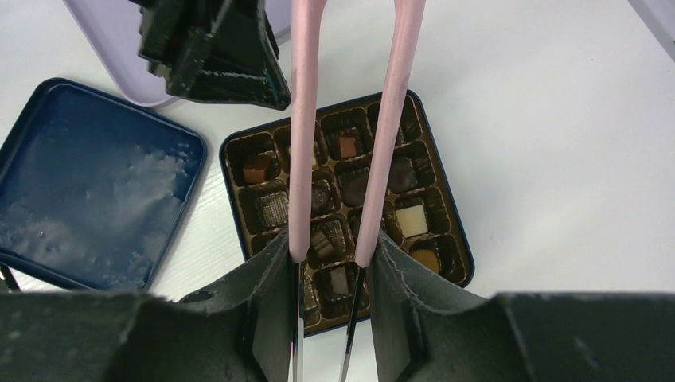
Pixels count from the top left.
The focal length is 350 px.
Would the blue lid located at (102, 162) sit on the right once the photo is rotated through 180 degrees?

Yes

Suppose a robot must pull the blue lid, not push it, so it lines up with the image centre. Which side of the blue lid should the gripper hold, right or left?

Right

